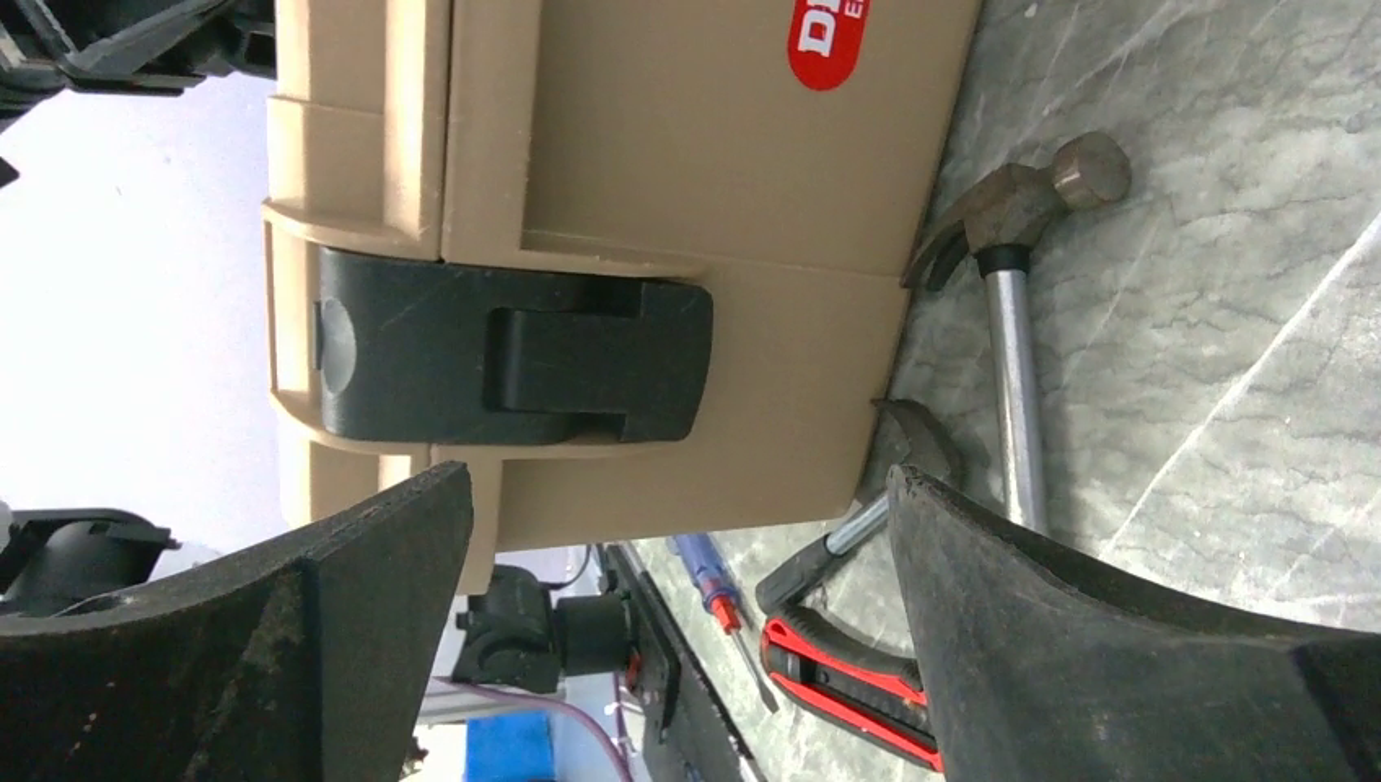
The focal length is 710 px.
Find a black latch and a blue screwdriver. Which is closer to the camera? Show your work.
Black latch: at (473, 354), depth ≈ 18.8 cm
Blue screwdriver: at (697, 553), depth ≈ 44.9 cm
Comparison: 18.8 < 44.9
Closer: black latch
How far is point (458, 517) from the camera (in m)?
0.140
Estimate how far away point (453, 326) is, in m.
0.185
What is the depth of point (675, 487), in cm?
25.0
